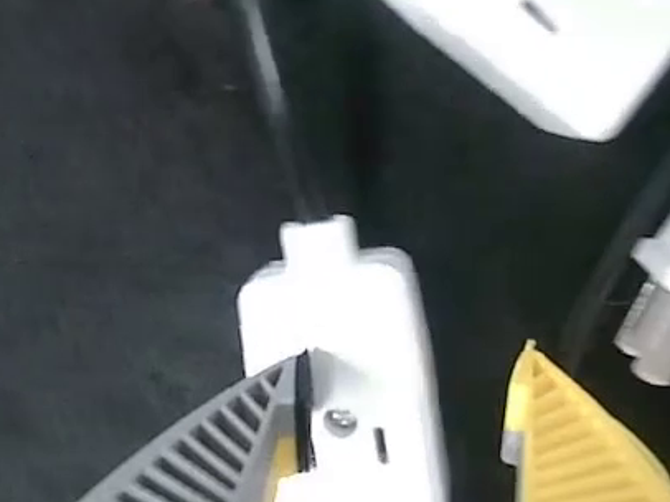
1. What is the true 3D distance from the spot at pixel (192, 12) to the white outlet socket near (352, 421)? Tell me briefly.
Around 7.3cm, point to point.
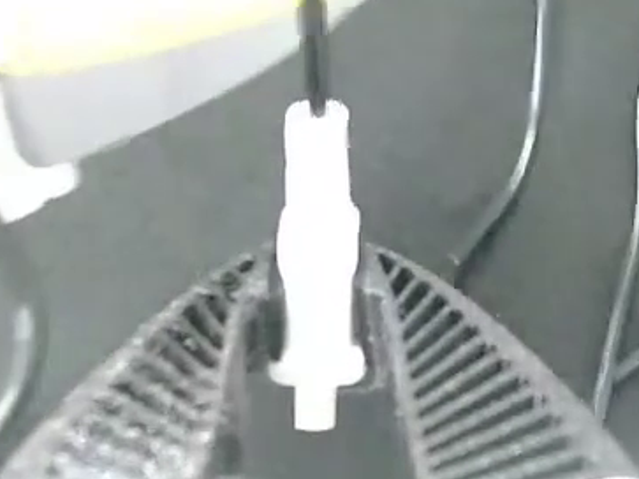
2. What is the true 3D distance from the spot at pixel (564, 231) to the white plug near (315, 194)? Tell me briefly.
Around 14.9cm, point to point.
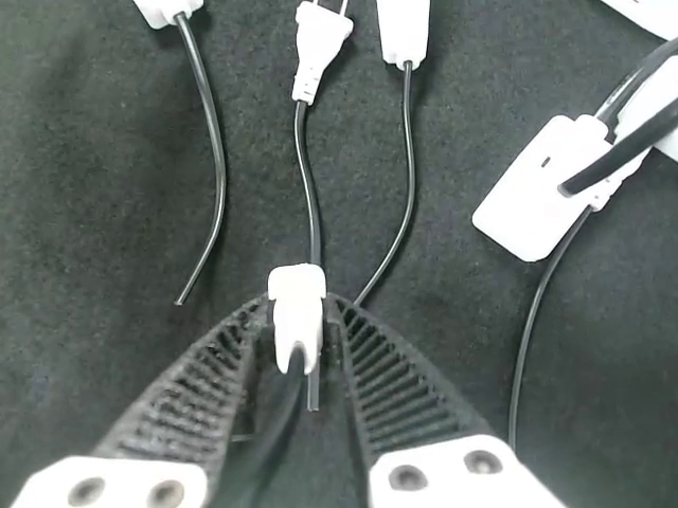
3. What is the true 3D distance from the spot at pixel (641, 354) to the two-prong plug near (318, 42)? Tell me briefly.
Around 17.7cm, point to point.
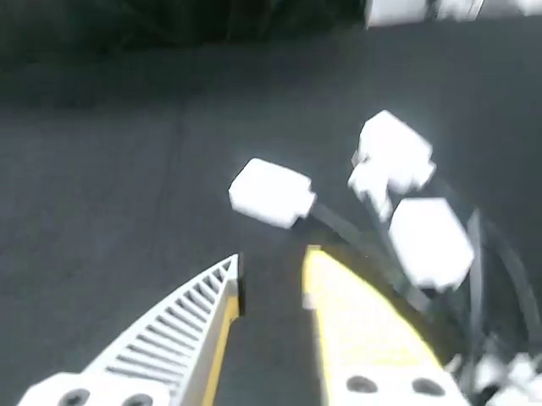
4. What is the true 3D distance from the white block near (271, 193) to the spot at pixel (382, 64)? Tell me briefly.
Around 19.0cm, point to point.
